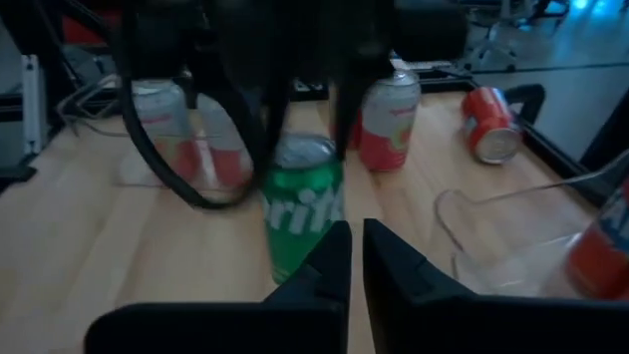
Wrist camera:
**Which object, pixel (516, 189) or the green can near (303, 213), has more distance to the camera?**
Pixel (516, 189).

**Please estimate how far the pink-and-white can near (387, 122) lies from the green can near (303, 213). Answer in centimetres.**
Around 20.5 cm.

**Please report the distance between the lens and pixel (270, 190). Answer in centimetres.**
22.7 cm, roughly.

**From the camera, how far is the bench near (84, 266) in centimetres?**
Around 32.9 cm.

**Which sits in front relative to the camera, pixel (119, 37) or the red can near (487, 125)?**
That's pixel (119, 37).

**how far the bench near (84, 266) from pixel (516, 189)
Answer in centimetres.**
About 50.5 cm apart.

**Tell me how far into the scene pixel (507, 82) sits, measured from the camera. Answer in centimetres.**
Roughly 260.2 cm from the viewpoint.

